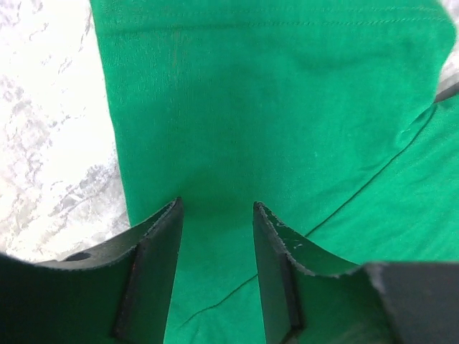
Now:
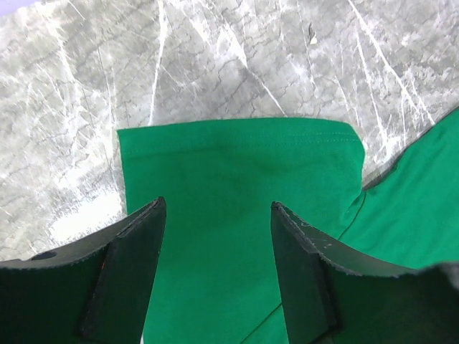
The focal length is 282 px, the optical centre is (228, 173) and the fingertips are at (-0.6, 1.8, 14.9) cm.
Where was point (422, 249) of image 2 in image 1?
out of view
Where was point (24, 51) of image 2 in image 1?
out of view
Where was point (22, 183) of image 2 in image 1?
out of view
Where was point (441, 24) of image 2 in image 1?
out of view
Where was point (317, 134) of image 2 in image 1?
[388, 8]
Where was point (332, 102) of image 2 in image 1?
out of view
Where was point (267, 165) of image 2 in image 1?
[307, 56]
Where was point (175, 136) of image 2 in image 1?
[174, 0]
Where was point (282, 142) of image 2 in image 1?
[334, 19]
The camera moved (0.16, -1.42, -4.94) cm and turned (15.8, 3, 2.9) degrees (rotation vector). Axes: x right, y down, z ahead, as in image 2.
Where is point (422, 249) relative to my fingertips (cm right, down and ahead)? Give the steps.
Match in image 1: out of view, so can't triangulate
Depth ≈ 23.4 cm
Right of the camera ≈ 16.4 cm
Down from the camera ≈ 6.4 cm
From the fingertips = (right, down, depth) - fingertips = (16.4, 6.4, 23.4) - (-0.6, 1.8, 14.9) = (17.0, 4.6, 8.5) cm
If I closed now, would that point be between the fingertips? no
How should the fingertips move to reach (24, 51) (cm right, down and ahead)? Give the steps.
Match in image 1: out of view, so can't triangulate
Depth ≈ 16.8 cm
Right of the camera ≈ -12.4 cm
Down from the camera ≈ -7.4 cm
From the fingertips = (right, down, depth) - fingertips = (-12.4, -7.4, 16.8) - (-0.6, 1.8, 14.9) = (-11.8, -9.2, 1.9) cm
If I closed now, would that point be between the fingertips? no
